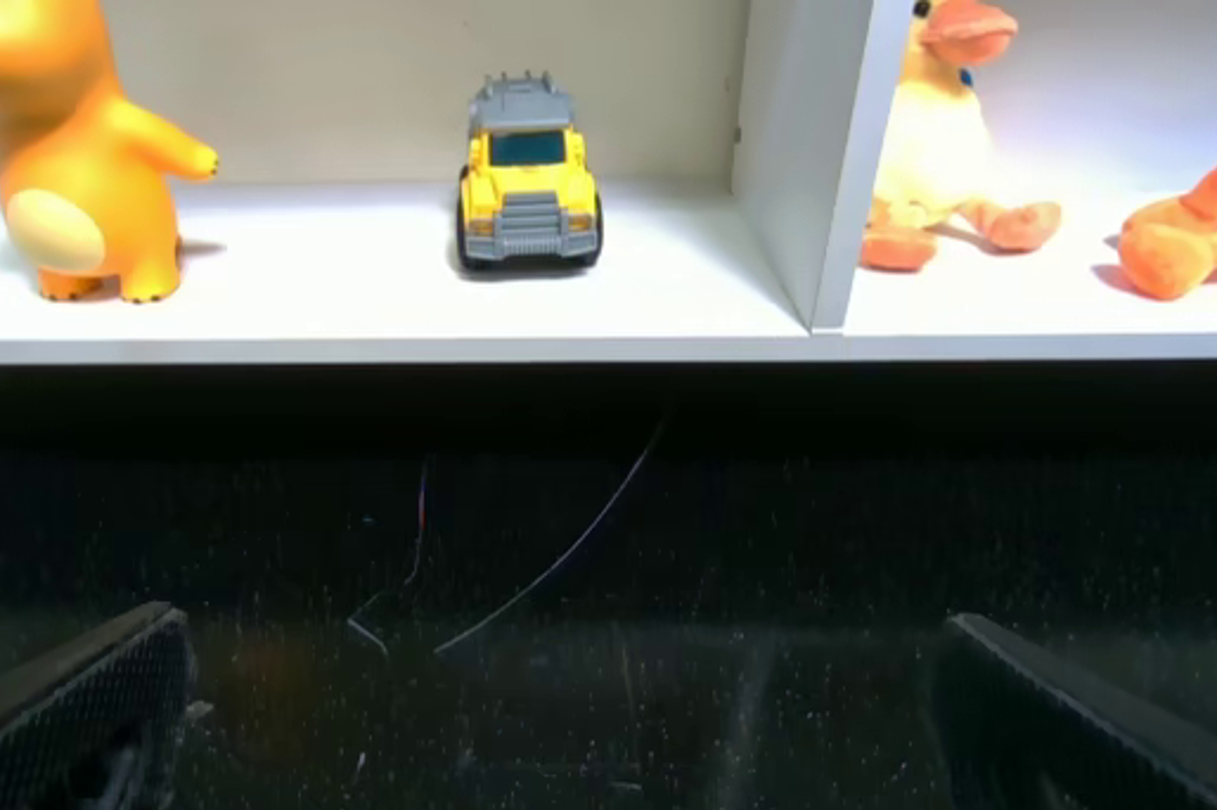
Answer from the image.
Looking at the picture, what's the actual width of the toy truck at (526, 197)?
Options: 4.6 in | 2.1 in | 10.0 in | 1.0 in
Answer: 2.1 in
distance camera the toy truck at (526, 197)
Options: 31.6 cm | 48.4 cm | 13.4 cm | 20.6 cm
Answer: 31.6 cm
